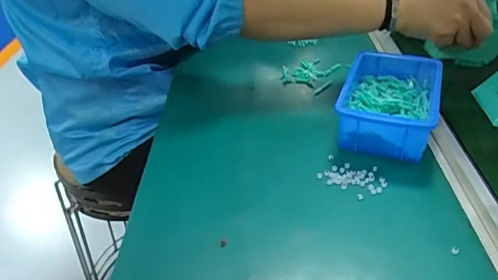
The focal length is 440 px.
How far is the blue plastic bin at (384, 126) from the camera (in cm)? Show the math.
Edges: (388, 53), (388, 157)
Actual size ≈ 11.6 cm
Size in the image = 157 − 53 = 104 px
Depth = focal length × actual size / size in the image = 440 × 11.6 / 104 = 49.1 cm
